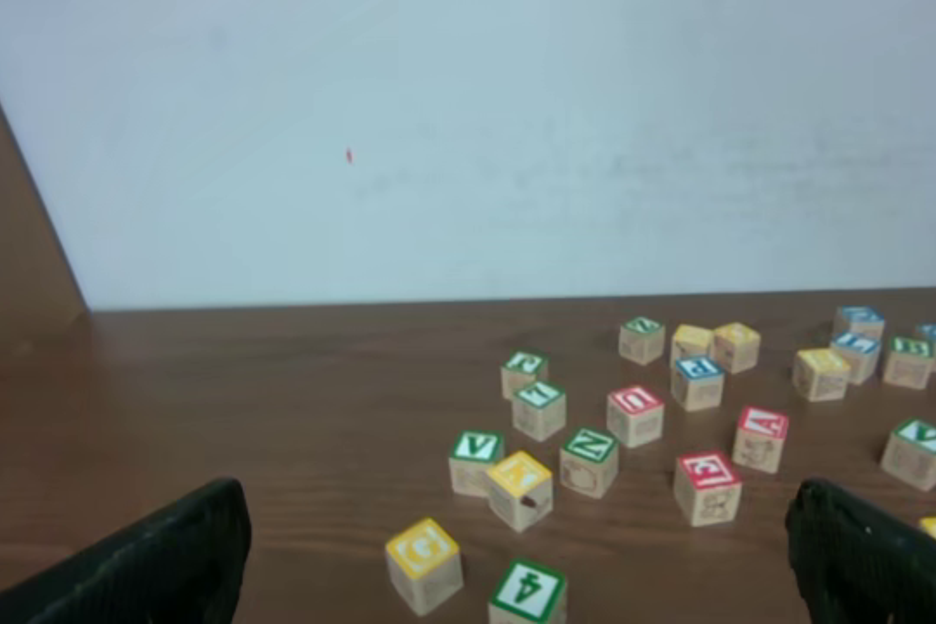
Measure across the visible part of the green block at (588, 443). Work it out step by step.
True size ~ 2.8 cm
Edge pixels: (571, 437), (611, 452)
Apparent size = sqrt((611 - 571)**2 + (452 - 437)**2) = 43 px
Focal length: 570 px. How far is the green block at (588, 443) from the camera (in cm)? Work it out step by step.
Depth = focal length * true size / apparent size = 570 * 2.8 / 43 = 37.1 cm
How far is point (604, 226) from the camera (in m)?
0.610
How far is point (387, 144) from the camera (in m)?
0.579
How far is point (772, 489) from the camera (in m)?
0.368
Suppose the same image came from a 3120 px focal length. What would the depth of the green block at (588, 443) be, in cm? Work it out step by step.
Depth = focal length * true size / apparent size = 3120 * 2.8 / 43 = 203.2 cm
